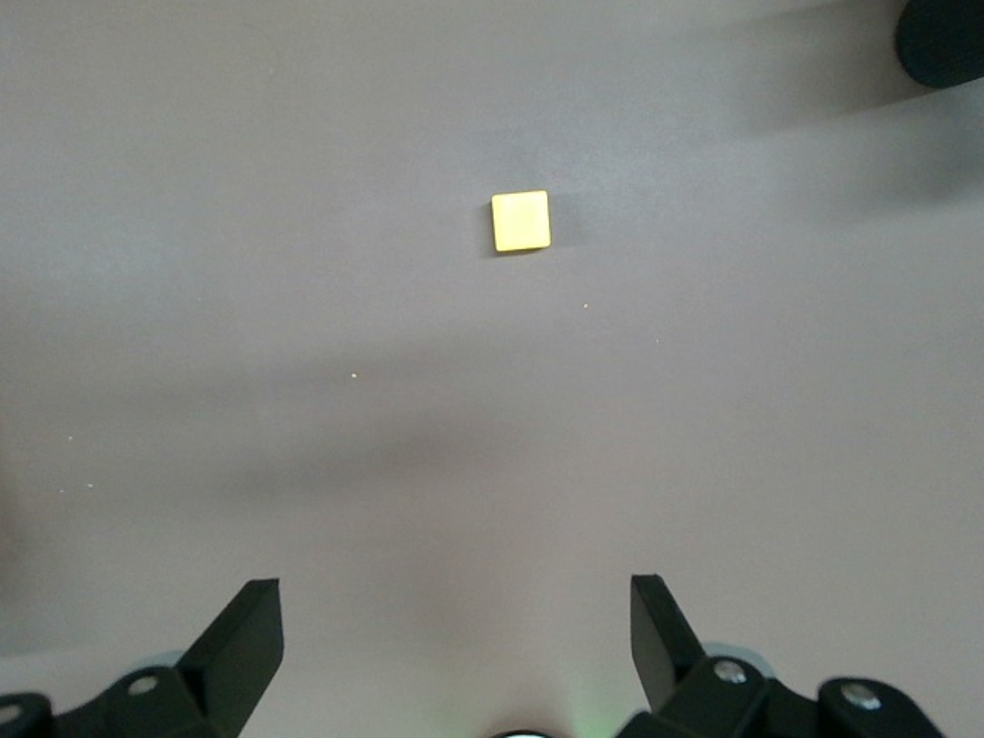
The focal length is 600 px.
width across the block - 0.051 m.
